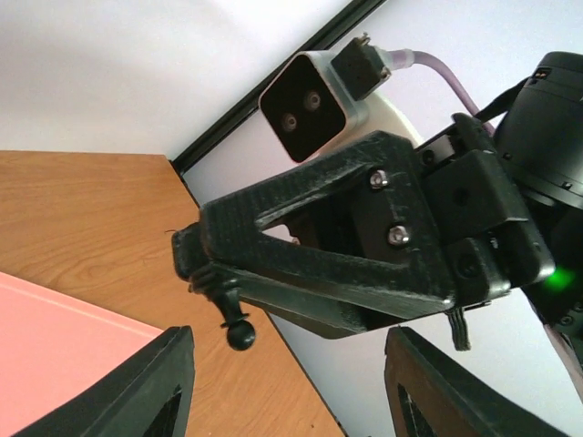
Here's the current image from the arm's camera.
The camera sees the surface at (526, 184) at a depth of 168 mm.
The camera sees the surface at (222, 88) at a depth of 651 mm.
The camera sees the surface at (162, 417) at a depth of 79 mm.
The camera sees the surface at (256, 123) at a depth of 753 mm.
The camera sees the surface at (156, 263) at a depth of 550 mm.
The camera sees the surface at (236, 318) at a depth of 96 mm.
